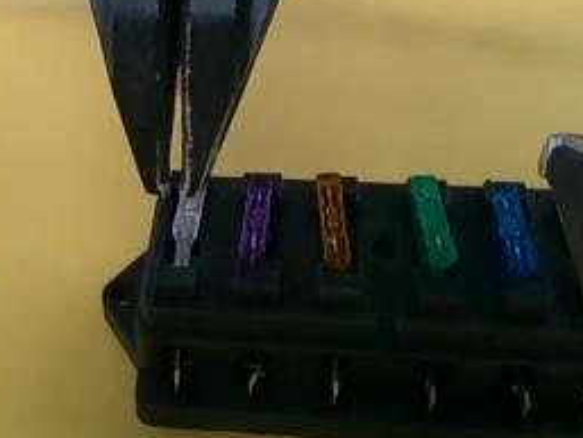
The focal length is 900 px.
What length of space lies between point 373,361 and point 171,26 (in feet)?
0.227

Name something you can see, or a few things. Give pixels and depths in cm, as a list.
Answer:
- grey fuse (191, 228): 17.1 cm

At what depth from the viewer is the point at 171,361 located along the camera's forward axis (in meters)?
0.171

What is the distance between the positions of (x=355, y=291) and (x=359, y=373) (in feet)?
0.057

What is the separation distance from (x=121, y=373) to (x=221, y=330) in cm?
3.3

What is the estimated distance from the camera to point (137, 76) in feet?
0.460

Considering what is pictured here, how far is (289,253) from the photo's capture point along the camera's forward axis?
0.559 ft

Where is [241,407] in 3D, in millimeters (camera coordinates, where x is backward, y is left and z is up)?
(-172, 10, -34)

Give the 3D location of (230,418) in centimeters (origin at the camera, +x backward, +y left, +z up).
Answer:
(-17.3, 1.2, -3.7)

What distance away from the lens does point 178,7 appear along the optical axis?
0.142 meters

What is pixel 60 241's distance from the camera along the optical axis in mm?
205

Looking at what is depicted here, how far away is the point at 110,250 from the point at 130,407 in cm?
4.0

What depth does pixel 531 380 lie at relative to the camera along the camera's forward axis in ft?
0.552

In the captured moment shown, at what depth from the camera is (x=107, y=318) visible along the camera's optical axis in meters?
0.186

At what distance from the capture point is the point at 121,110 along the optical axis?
146 millimetres
